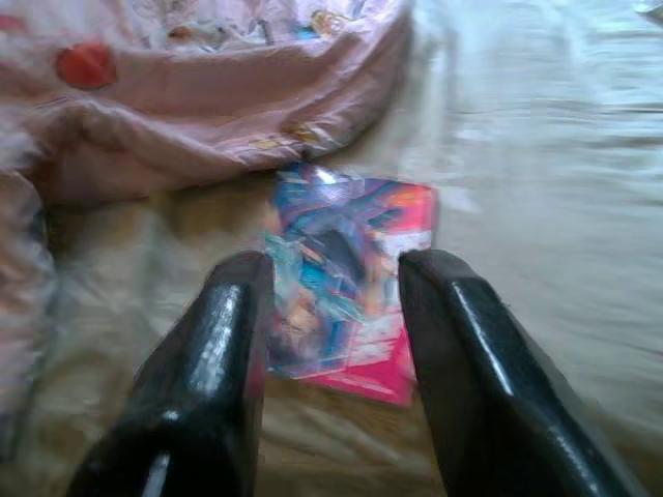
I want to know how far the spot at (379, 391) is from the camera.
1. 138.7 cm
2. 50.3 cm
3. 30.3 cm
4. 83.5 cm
3
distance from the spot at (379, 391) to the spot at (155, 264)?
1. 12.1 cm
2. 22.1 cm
2
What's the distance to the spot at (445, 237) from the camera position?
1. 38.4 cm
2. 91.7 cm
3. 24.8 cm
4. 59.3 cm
1
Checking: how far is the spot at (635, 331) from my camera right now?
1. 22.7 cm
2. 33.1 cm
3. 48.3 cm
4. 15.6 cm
2
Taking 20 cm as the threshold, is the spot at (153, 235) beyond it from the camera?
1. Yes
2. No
1
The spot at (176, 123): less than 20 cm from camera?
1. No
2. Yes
1
